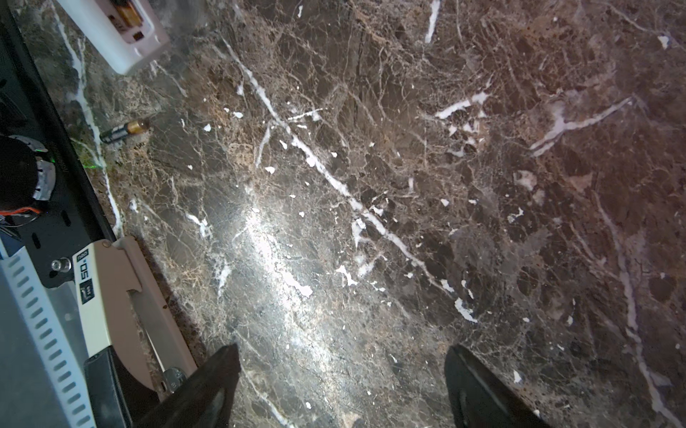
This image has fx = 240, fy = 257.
Question: Suppose you stand behind the camera facing the same way. Which shoulder, right or left, is the remote control farther from?
Answer: right

Question: Would packing the loose battery at (x=124, y=130) away shrink the tally of items left of the gripper in the camera's view?
Answer: yes

Question: A hand reaching in from which edge of the photo is less likely to knock the remote control, left or right?
Answer: right

Question: In a y-up frame laid over the photo, is the y component of the offset vector from the remote control toward the loose battery at (x=124, y=130) positive or negative?
Answer: negative

